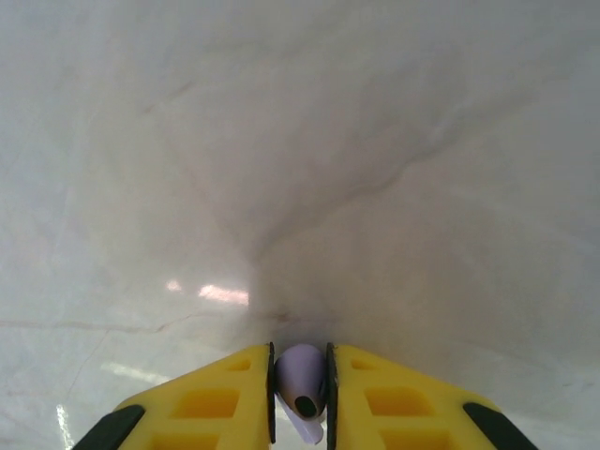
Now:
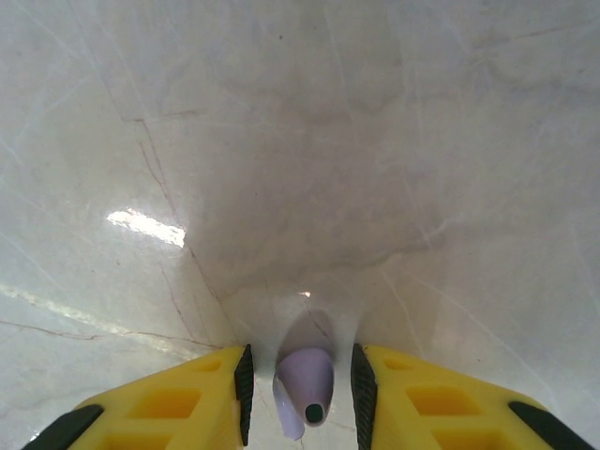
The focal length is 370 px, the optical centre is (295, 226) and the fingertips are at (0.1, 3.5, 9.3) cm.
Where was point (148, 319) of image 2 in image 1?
[200, 298]
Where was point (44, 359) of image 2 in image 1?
[130, 358]
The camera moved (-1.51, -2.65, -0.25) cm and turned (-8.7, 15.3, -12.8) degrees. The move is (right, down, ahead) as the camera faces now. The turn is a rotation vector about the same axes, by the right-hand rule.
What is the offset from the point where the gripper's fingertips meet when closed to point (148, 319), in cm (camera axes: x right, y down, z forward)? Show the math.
Same point in image 1: (200, 298)
Lens distortion: small
Corrected for the turn = (200, 298) rotated by (8.7, -15.3, 12.8) degrees = (78, 209)
Disparity in y = 209 - 319 = -110 px
Pixels from centre = 209 - 226 = -17 px
Depth = (focal length × move down - pixels from centre × move ahead) / disparity = (370 × (-2.65) - (-17) × (-0.25)) / (-110) = (-980.5 - 4.25) / (-110) = -984.75 / (-110) = 9.0 cm
Right of the camera = (x - centre x) × depth / focal length = (148 - 295) × 9.0 / 370 = -3.6 cm
Down from the camera = (y - centre y) × depth / focal length = (319 - 226) × 9.0 / 370 = 2.3 cm
From the fingertips = (right, down, depth) - fingertips = (-3.6, 2.3, 9.0) - (0.1, 3.5, 9.3) = (-3.7, -1.2, -0.3) cm
Between the fingers? maybe
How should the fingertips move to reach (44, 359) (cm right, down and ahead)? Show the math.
Same point in image 1: (130, 358)
Lens distortion: small
Corrected for the turn = (130, 358) rotated by (8.7, -15.3, 12.8) degrees = (-22, 259)
Disparity in y = 259 - 359 = -100 px
Pixels from centre = 259 - 226 = 33 px
Depth = (focal length × move down - pixels from centre × move ahead) / disparity = (370 × (-2.65) - 33 × (-0.25)) / (-100) = (-980.5 - (-8.25)) / (-100) = -972.25 / (-100) = 9.7 cm
Right of the camera = (x - centre x) × depth / focal length = (44 - 295) × 9.7 / 370 = -6.6 cm
Down from the camera = (y - centre y) × depth / focal length = (359 - 226) × 9.7 / 370 = 3.5 cm
From the fingertips = (right, down, depth) - fingertips = (-6.6, 3.5, 9.7) - (0.1, 3.5, 9.3) = (-6.7, 0.0, 0.4) cm
Between the fingers? no
